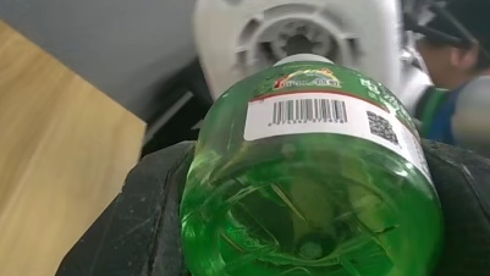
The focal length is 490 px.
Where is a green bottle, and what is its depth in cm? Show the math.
Location: (310, 216)
Edges: (185, 192), (435, 192)
Size in the image = 435 - 185 = 250 px
Actual size ≈ 3.9 cm
Distance from the camera = focal length × actual size / size in the image = 490 × 3.9 / 250 = 7.6 cm
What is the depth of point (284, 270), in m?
0.08
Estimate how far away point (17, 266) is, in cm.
34.3
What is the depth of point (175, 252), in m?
0.07
